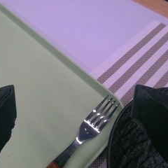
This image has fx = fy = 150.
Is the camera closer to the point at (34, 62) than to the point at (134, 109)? No.
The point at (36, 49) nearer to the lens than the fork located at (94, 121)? No.
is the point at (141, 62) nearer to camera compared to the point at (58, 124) No.
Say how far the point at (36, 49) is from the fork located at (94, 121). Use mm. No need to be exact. 154
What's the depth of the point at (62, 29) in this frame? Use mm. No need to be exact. 296
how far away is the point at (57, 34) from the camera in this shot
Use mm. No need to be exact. 288
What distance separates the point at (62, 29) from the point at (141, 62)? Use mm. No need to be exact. 158
